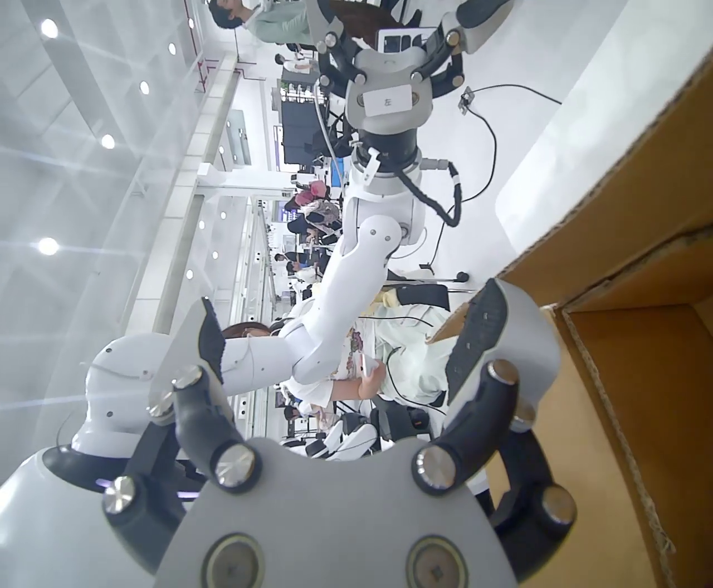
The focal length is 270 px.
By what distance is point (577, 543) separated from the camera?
15.6 cm

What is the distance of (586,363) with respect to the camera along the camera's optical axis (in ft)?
0.573

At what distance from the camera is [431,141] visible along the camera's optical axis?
199.2 cm

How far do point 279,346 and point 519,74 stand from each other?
1575 mm

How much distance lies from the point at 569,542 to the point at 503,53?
184.1 cm

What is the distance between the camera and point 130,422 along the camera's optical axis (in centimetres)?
29.1

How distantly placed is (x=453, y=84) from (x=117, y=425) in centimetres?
48.3

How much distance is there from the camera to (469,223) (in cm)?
150.5

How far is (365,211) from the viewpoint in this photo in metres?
0.315

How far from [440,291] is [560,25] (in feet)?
3.843

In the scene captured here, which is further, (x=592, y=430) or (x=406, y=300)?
(x=406, y=300)

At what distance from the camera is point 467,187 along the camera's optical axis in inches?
59.79

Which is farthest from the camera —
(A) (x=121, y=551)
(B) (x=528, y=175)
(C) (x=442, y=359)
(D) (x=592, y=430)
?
(C) (x=442, y=359)

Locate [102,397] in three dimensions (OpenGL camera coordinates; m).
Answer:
(-0.271, -0.126, -0.283)

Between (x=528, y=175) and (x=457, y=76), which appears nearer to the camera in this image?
(x=457, y=76)

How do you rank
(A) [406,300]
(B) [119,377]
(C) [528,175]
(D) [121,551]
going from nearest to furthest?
(D) [121,551] < (B) [119,377] < (C) [528,175] < (A) [406,300]

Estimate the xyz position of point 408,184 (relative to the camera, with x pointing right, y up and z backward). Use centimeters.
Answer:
(6.6, 10.5, -27.3)

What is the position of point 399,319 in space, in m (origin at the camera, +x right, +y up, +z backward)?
(0.191, -0.124, -0.952)

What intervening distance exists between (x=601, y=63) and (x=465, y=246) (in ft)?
4.284

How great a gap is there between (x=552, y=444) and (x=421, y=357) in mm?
559

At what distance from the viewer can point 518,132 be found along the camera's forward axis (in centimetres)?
114.8

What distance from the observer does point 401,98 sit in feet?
0.684

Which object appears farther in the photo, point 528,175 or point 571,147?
point 528,175
